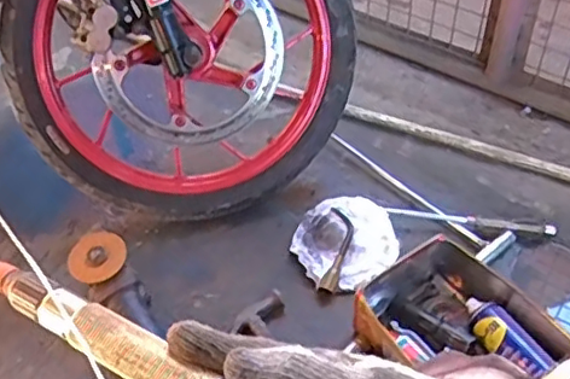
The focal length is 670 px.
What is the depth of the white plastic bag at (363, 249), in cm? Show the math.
Edges: (304, 271), (388, 214)
Actual size ≈ 16.0 cm
Apparent size = sqrt((388 - 304)^2 + (271 - 214)^2) = 102 px
Distance from the camera = focal length * actual size / apparent size = 670 * 16.0 / 102 = 105.1 cm
